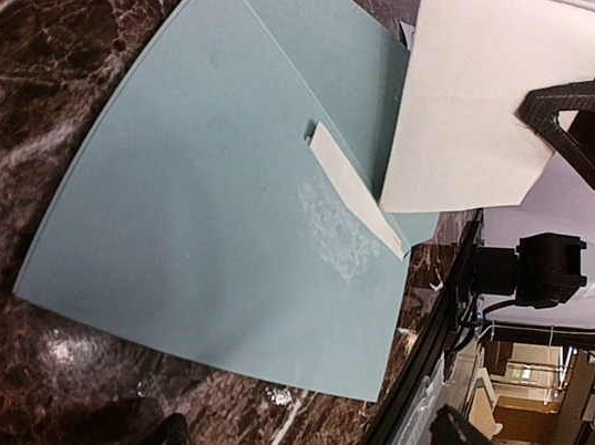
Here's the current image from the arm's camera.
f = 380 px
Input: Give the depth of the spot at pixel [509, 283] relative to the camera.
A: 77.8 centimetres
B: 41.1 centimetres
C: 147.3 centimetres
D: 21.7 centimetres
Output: B
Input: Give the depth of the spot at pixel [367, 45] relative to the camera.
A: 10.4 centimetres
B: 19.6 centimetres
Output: B
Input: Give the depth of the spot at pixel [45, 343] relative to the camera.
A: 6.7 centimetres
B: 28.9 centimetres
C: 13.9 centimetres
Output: A
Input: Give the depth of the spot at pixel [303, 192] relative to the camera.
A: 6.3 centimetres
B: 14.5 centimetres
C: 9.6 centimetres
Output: B
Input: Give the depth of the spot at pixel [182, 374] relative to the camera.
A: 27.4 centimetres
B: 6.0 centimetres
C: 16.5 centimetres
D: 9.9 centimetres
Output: D
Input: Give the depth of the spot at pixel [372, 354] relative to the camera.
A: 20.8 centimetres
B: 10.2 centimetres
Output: A
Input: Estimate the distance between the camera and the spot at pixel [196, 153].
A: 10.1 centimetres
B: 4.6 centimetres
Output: A
